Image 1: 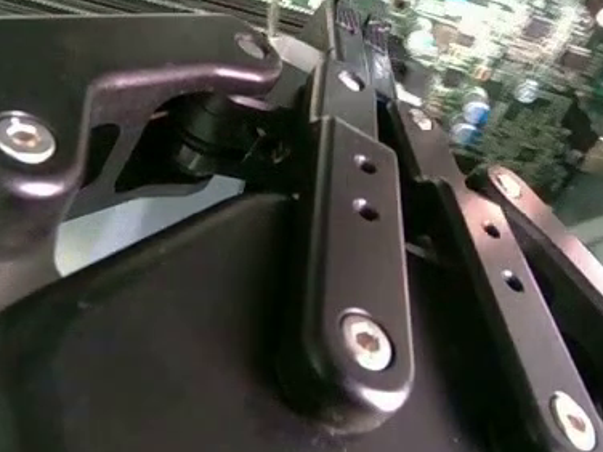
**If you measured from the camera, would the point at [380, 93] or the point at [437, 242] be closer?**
point at [437, 242]

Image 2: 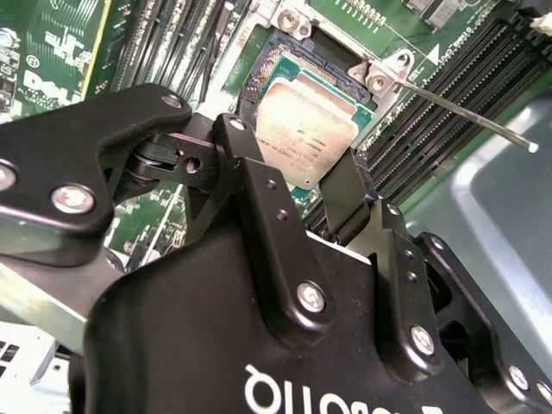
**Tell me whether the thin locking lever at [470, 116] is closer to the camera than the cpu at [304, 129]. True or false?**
true

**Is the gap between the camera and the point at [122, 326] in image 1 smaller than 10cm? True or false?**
true

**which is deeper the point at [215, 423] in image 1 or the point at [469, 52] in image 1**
point at [469, 52] in image 1

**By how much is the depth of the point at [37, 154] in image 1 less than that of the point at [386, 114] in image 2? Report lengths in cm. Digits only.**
8.8

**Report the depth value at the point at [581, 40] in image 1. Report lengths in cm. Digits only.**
19.6

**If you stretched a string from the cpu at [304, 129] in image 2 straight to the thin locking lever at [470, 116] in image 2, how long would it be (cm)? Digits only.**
6.2

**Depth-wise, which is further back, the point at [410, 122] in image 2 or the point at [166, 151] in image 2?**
point at [410, 122] in image 2

